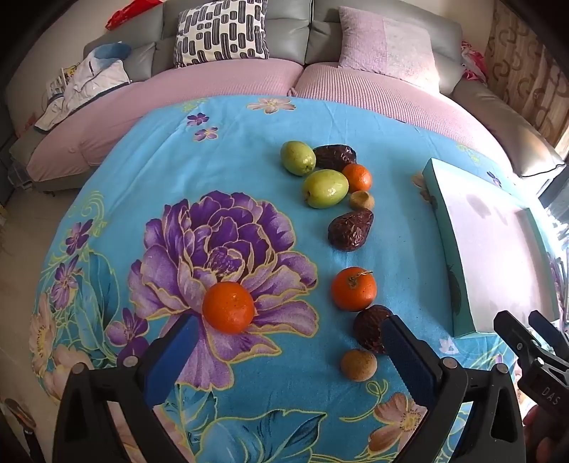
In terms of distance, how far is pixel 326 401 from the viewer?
0.428ft

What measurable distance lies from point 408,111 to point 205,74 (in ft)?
1.921

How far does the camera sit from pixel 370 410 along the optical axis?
12.5cm

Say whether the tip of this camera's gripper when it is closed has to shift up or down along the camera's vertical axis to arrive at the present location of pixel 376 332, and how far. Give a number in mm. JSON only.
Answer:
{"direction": "down", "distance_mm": 22}

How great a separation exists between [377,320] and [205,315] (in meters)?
0.123

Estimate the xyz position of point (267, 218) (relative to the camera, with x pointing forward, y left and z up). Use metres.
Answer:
(0.207, 0.020, 0.031)

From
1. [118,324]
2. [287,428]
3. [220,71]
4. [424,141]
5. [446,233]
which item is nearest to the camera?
[287,428]

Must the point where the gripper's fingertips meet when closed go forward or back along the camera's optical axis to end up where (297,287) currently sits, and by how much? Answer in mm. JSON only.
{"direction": "forward", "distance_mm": 47}

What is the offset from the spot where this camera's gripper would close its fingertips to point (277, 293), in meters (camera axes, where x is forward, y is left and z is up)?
(0.044, 0.008, 0.001)

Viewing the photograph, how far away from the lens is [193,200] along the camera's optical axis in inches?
8.50

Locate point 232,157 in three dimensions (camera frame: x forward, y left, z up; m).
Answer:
(0.256, 0.072, 0.120)

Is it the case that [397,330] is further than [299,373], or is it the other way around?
[299,373]

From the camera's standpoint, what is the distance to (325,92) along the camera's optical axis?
0.412 metres

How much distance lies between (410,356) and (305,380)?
0.091m

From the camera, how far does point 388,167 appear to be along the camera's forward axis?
0.263 m

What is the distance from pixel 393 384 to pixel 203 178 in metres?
0.284

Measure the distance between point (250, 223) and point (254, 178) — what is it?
0.066 m

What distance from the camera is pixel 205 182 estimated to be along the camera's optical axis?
23.2 cm

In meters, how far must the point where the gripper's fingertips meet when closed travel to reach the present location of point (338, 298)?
0.048

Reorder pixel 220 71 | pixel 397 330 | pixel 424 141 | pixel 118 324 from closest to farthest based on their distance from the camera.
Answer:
pixel 397 330 → pixel 118 324 → pixel 424 141 → pixel 220 71

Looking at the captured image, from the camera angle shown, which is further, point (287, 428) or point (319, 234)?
point (319, 234)

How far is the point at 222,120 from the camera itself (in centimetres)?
30.4

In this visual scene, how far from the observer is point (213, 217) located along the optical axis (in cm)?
20.3

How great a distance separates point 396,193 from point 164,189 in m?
0.281

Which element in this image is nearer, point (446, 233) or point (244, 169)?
point (446, 233)

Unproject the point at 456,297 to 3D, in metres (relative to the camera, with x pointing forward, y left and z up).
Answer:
(0.161, -0.161, -0.045)

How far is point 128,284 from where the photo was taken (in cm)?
16.6
